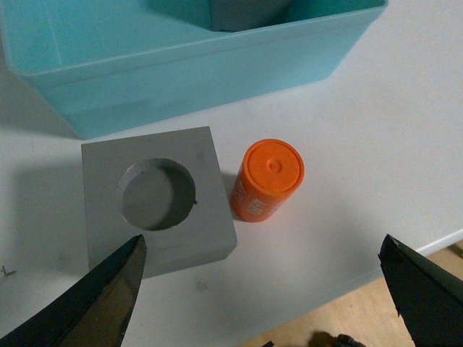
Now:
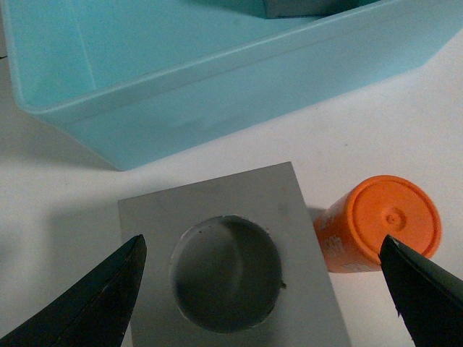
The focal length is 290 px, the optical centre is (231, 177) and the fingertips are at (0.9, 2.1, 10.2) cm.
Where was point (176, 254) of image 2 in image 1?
[123, 181]
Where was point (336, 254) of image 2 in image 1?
[242, 198]
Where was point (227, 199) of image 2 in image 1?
[162, 147]
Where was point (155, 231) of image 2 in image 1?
[108, 166]
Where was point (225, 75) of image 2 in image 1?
[169, 65]
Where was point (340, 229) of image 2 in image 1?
[241, 175]
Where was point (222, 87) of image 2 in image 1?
[167, 74]
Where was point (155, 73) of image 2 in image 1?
[114, 56]
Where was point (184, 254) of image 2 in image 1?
[130, 186]
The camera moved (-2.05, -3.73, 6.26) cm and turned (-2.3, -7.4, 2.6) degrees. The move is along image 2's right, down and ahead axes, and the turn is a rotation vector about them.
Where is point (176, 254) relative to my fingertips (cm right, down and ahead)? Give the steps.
Match in image 1: (123, 181)
Lens distortion: small
With the camera's turn undone = (123, 181) rotated by (2.3, 7.4, -2.6) degrees = (164, 173)
Shift in y = 173 - 254 = -81 px
Pixels from centre = 173 - 177 = -4 px
Depth = (focal length * move down - pixels from centre * move ahead) / shift = (290 * (-3.73) - (-4) * 6.26) / (-81) = (-1081.7 - (-25.04)) / (-81) = -1056.66 / (-81) = 13.0 cm
Right of the camera = (x - centre x) * depth / focal length = (176 - 231) * 13.0 / 290 = -2.5 cm
Down from the camera = (y - centre y) * depth / focal length = (254 - 177) * 13.0 / 290 = 3.5 cm
Offset = (right, down, depth) - fingertips = (-2.5, 3.5, 13.0) - (0.9, 2.1, 10.2) = (-3.4, 1.4, 2.8) cm
Between the fingers? no
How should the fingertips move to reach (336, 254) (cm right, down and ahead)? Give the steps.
Match in image 1: (242, 198)
Lens distortion: small
With the camera's turn undone = (242, 198) rotated by (2.3, 7.4, -2.6) degrees = (281, 185)
Shift in y = 185 - 254 = -69 px
Pixels from centre = 185 - 177 = 8 px
Depth = (focal length * move down - pixels from centre * move ahead) / shift = (290 * (-3.73) - 8 * 6.26) / (-69) = (-1081.7 - 50.08) / (-69) = -1131.78 / (-69) = 16.4 cm
Right of the camera = (x - centre x) * depth / focal length = (336 - 231) * 16.4 / 290 = 5.9 cm
Down from the camera = (y - centre y) * depth / focal length = (254 - 177) * 16.4 / 290 = 4.4 cm
Offset = (right, down, depth) - fingertips = (5.9, 4.4, 16.4) - (0.9, 2.1, 10.2) = (5.0, 2.3, 6.2) cm
Between the fingers? no
